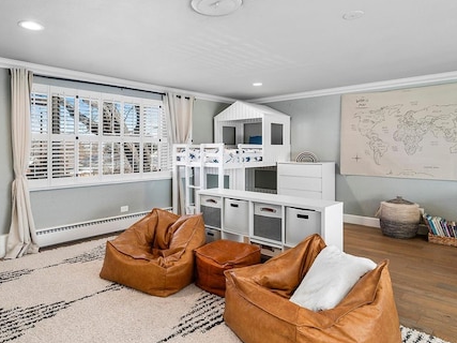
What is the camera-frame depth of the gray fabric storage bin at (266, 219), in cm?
297.7
